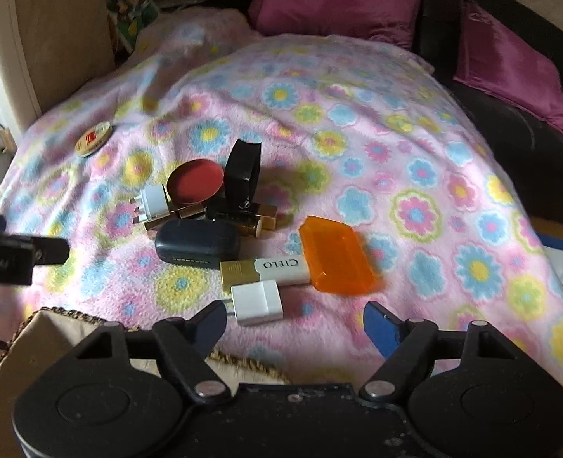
Does the spot at pixel 372,148 fall at a range of less than 20 cm from the camera? No.
depth from camera for the spot at pixel 476,238
Answer in centimeters. 29.8 cm.
Under 62 cm from the camera, the spot at pixel 314,111? Yes.
Work out how far the spot at pixel 474,132 is from the camera's viewpoint. Answer in centimeters. 50.3 cm.
Check if the spot at pixel 408,229 is closer to camera than the spot at pixel 180,262. No.
what depth is the spot at pixel 115,25 at
Answer in centimeters. 58.6 cm.
How far is the spot at pixel 408,229 from the spot at pixel 476,238? Answer in centimeters. 9.3 cm.
